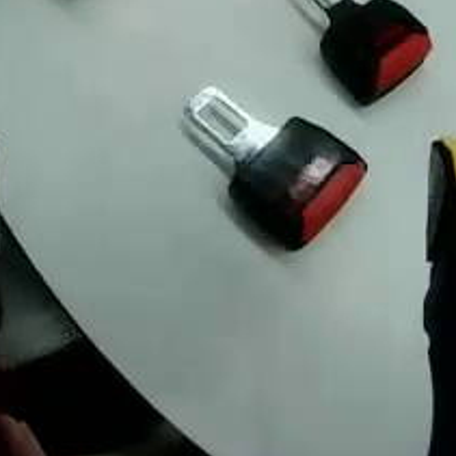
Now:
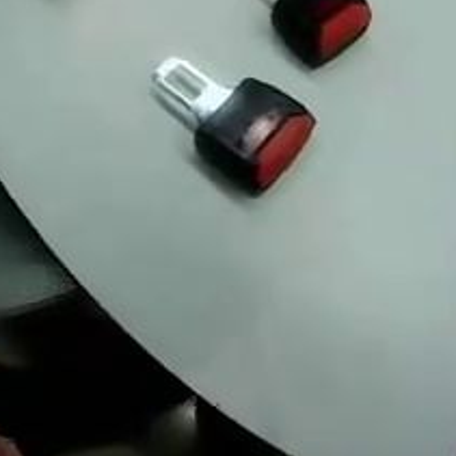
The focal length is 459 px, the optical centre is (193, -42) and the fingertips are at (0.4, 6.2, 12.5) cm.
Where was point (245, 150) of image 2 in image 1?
[289, 204]
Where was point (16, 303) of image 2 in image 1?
[19, 351]
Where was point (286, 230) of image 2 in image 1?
[327, 284]
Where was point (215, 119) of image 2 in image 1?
[255, 165]
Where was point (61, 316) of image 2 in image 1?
[64, 364]
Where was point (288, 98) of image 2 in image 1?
[339, 142]
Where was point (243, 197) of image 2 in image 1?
[280, 251]
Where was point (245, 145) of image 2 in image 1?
[290, 199]
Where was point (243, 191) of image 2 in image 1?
[280, 245]
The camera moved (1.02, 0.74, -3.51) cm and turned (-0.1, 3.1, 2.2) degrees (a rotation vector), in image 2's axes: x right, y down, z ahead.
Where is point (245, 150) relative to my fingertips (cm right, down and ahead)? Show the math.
Same point in image 1: (289, 204)
Lens distortion: too large to triangulate
Depth by eye ≈ 20.9 cm
Right of the camera ≈ 2.5 cm
Down from the camera ≈ 9.4 cm
From the fingertips = (right, down, depth) − fingertips = (2.5, 9.4, 20.9) − (0.4, 6.2, 12.5) = (2.1, 3.2, 8.4) cm
Would the fingertips close on that exact spot? no
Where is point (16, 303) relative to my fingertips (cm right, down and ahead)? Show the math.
Same point in image 1: (19, 351)
Lens distortion: too large to triangulate
Depth by eye ≈ 16.1 cm
Right of the camera ≈ -8.5 cm
Down from the camera ≈ 16.5 cm
From the fingertips = (right, down, depth) − fingertips = (-8.5, 16.5, 16.1) − (0.4, 6.2, 12.5) = (-8.9, 10.3, 3.6) cm
Would the fingertips close on that exact spot? no
